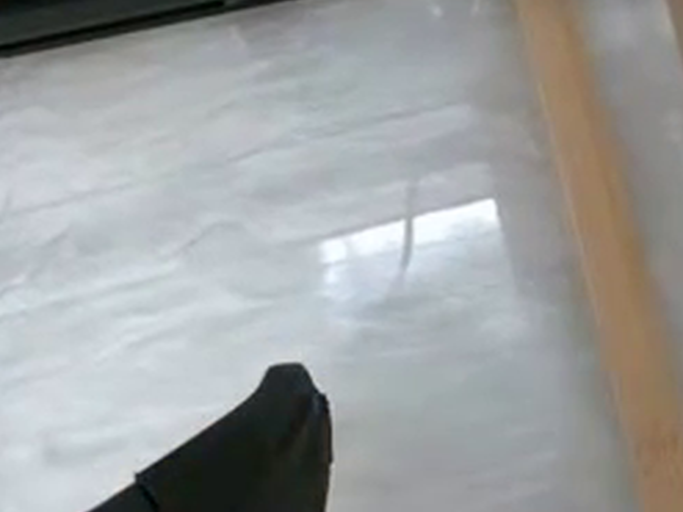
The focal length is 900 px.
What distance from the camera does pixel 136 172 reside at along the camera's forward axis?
1.031 ft

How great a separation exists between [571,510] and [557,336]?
0.059 m

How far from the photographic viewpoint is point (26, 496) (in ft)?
1.009

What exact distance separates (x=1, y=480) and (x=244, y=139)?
0.457ft

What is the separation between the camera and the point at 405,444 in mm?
301

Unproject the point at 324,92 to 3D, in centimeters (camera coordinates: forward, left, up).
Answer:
(31.2, 0.5, 5.6)

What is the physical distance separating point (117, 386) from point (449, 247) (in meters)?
0.121

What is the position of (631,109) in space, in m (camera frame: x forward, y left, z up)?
(0.304, -0.102, 0.051)

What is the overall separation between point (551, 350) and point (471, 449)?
0.142 feet

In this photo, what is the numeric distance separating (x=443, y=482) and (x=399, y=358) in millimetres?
44

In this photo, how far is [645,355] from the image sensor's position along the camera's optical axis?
0.294 metres

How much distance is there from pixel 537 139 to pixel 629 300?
64 millimetres

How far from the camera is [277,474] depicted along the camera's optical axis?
82 millimetres

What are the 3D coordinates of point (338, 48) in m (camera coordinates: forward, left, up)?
(0.313, 0.000, 0.072)

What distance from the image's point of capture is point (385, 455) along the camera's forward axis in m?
0.301

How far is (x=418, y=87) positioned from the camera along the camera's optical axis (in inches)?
12.23

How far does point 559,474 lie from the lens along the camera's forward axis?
297mm

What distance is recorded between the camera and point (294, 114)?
31.3cm
